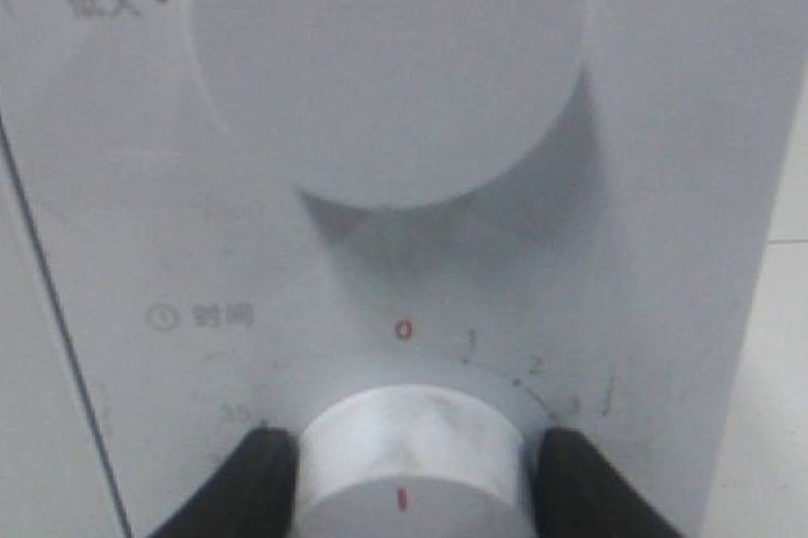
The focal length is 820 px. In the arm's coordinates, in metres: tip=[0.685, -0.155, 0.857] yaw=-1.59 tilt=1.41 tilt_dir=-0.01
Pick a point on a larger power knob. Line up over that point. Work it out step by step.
Larger power knob: at (387, 50)
Going straight down, the gripper lands at: (413, 488)
Offset right in the picture ≈ -0.001 m
Offset up in the picture ≈ -0.012 m (as if seen from straight overhead; perspective puts the point's pixel above the landing spot)
Picture right, in the arm's axes = (cos(yaw), sin(yaw)) = (cos(-1.59), sin(-1.59)) = (-0.019, -1.000)
Picture up, in the arm's axes = (-sin(yaw), cos(yaw)) = (1.000, -0.019)
Move = offset right · picture right + offset up · picture up = -0.001 · (-0.019, -1.000) + (-0.012) · (1.000, -0.019) = (-0.012, 0.001) m
Goal = tip + move = (0.685, -0.155) + (-0.012, 0.001) = (0.673, -0.154) m
Distance to move = √((-0.012)² + 0.001²) = 0.012 m
Lined up before moving (within 0.02 m)? 0.012 < 0.02, so yes
